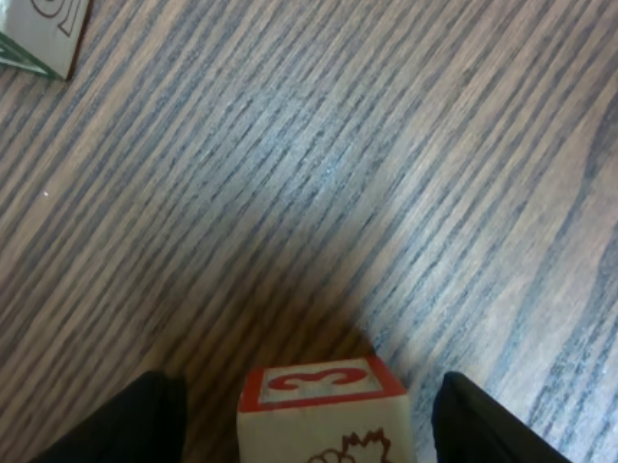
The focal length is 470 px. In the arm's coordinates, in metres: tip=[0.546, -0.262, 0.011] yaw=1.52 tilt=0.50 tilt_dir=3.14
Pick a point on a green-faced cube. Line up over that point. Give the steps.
Green-faced cube: at (5, 17)
Where the gripper would land: (287, 399)
Gap right in the image: about -0.052 m
Gap up in the image: about 0.071 m
Image right, in the arm's axes = (cos(yaw), sin(yaw)) = (cos(1.52), sin(1.52)) = (0.051, 0.999)
Image up, in the arm's axes = (-sin(yaw), cos(yaw)) = (-0.999, 0.051)
Move = gap right * image right + gap up * image up = -0.052 * (0.051, 0.999) + 0.071 * (-0.999, 0.051) = (-0.074, -0.048) m
Target = tip + move = (0.546, -0.262) + (-0.074, -0.048) = (0.472, -0.310) m
Length of the move = sqrt((-0.074)^2 + (-0.048)^2) = 0.088 m
Lined up before the move (within 0.02 m)? 0.088 >= 0.02, so no
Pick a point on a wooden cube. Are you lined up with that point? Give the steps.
Wooden cube: at (324, 432)
Where the gripper would land: (287, 399)
Gap right in the image: about 0.006 m
Gap up in the image: about 0.000 m
Image right, in the arm's axes = (cos(yaw), sin(yaw)) = (cos(1.52), sin(1.52)) = (0.051, 0.999)
Image up, in the arm's axes = (-sin(yaw), cos(yaw)) = (-0.999, 0.051)
Move = gap right * image right + gap up * image up = 0.006 * (0.051, 0.999) + 0.000 * (-0.999, 0.051) = (0.000, 0.006) m
Target = tip + move = (0.546, -0.262) + (0.000, 0.006) = (0.546, -0.256) m
Length of the move = sqrt(0.000^2 + 0.006^2) = 0.006 m
Lined up (within 0.02 m)? 0.006 < 0.02, so yes
